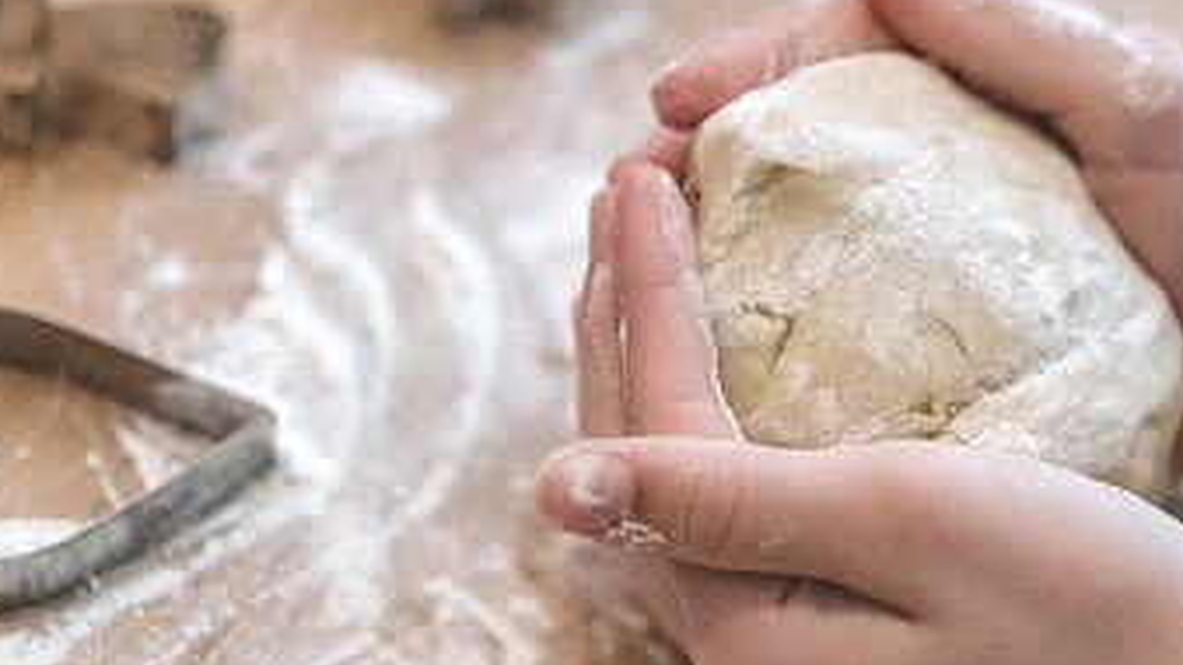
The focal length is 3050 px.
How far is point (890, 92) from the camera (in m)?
0.530
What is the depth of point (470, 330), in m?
0.575
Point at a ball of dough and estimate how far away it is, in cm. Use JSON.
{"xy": [925, 278], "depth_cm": 50.8}
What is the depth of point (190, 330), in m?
0.564
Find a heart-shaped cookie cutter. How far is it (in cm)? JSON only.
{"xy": [92, 372], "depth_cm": 55.0}
